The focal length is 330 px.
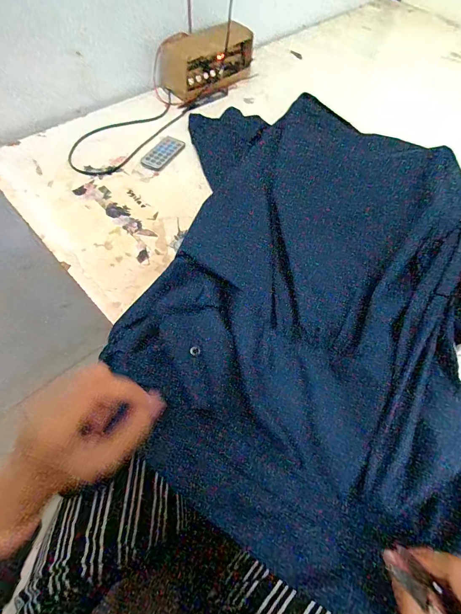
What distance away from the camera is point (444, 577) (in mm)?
229

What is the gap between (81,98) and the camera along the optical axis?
61.1cm

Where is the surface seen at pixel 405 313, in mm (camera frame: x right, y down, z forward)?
(202, 8, 383)

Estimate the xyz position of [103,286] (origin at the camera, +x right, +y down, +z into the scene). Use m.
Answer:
(-0.167, -0.028, 0.439)

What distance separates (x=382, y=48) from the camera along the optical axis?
82.9cm

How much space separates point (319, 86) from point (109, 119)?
1.488 feet

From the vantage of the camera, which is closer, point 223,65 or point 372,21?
point 223,65

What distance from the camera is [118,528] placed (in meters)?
0.432

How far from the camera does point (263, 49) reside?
2.517ft

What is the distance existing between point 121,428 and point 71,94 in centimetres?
61.5

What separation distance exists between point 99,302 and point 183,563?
35.8 cm

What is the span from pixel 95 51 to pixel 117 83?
2.65 inches

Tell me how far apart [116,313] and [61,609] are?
13.54 inches

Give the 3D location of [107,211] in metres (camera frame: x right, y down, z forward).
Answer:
(-0.185, -0.144, 0.500)

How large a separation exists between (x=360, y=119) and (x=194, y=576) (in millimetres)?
890

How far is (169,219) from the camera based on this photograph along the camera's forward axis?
0.505 m

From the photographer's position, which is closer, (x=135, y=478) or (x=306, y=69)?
(x=135, y=478)

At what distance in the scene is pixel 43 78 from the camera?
534 millimetres

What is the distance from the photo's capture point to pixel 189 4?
2.015 feet

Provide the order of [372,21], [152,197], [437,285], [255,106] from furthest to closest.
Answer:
[372,21]
[255,106]
[152,197]
[437,285]

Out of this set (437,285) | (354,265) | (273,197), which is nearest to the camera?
(437,285)

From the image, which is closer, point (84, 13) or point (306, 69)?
point (84, 13)

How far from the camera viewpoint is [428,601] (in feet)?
0.756
